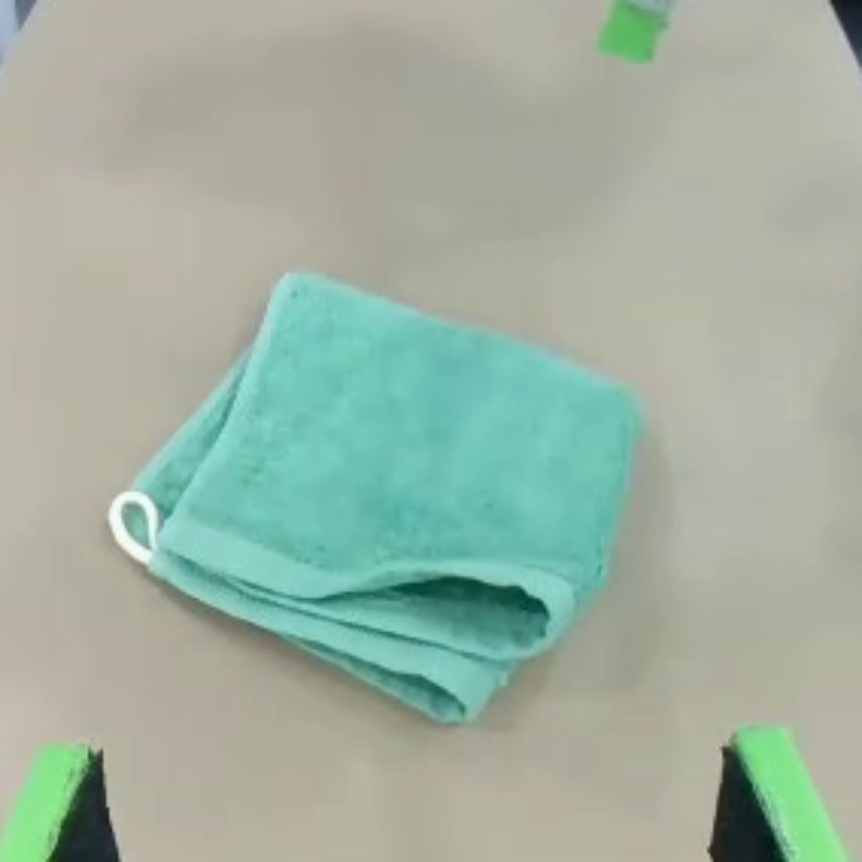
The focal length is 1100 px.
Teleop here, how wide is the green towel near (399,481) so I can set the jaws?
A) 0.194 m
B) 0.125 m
A) 0.194 m
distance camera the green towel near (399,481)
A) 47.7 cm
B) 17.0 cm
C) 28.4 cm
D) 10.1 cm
A) 47.7 cm
